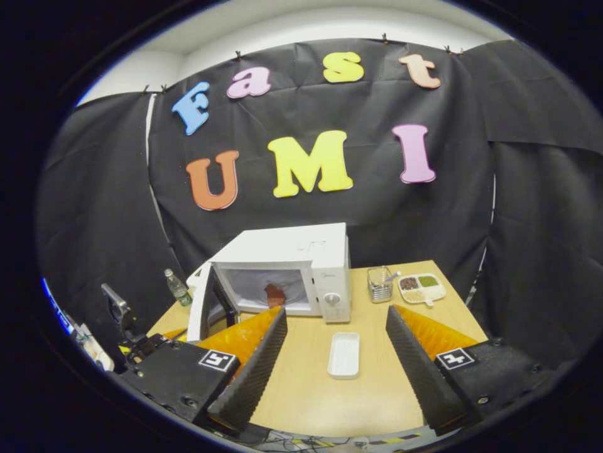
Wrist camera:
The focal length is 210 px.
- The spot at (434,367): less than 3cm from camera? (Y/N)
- N
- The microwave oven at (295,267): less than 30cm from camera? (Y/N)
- N
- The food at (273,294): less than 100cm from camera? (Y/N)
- Y
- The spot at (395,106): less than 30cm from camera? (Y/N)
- N
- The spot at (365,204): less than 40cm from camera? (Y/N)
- N
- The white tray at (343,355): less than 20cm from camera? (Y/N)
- N
